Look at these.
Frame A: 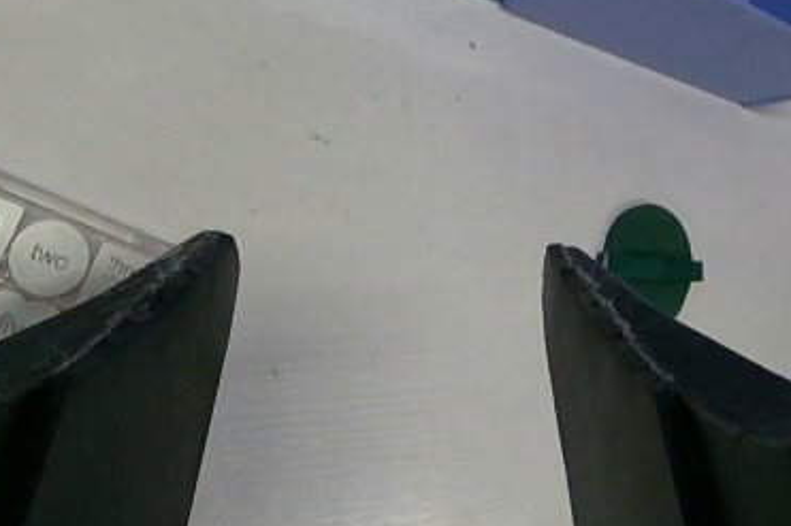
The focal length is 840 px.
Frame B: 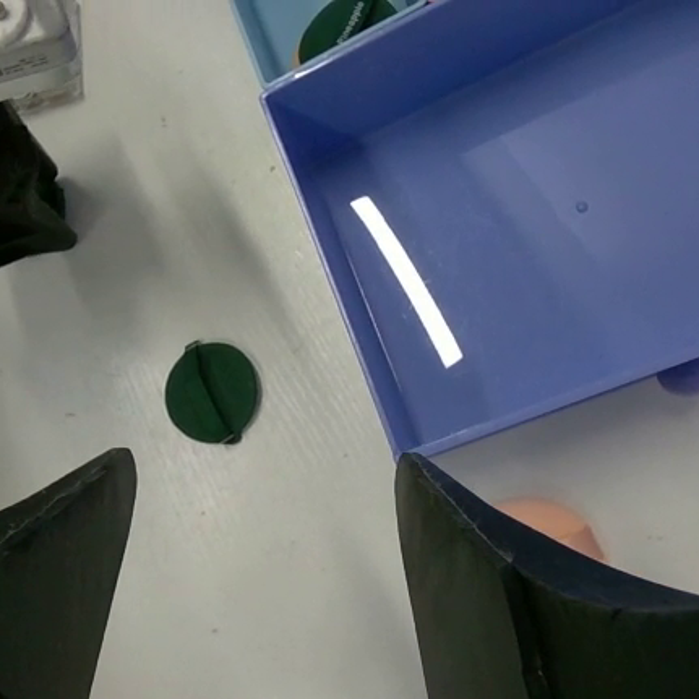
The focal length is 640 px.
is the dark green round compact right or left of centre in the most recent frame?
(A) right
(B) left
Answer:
B
